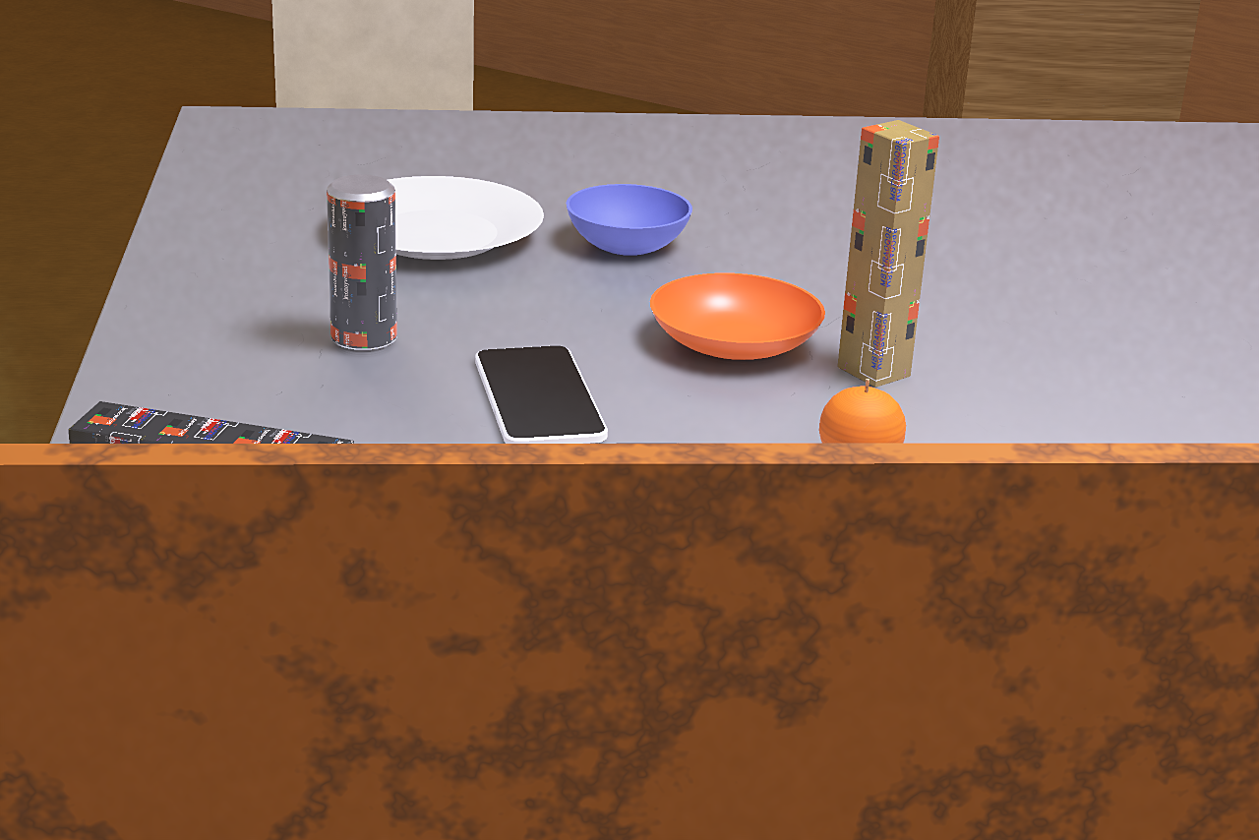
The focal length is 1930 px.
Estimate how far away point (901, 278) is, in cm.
149.8
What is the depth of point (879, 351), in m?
1.516
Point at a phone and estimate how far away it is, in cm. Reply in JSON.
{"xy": [540, 395], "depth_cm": 147.2}
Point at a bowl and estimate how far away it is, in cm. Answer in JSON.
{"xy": [629, 213], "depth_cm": 181.3}
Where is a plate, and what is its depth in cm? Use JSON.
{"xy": [459, 216], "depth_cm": 181.5}
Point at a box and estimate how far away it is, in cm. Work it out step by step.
Pixel: (887, 251)
Endpoints: (850, 249), (923, 258)
Size in the image = √((923 − 850)² + (258 − 249)²) = 74 px
True size ≈ 5.7 cm
Distance from the camera = focal length × true size ÷ size in the image = 1930 × 5.7 ÷ 74 = 148.7 cm
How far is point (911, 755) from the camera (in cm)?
95.4
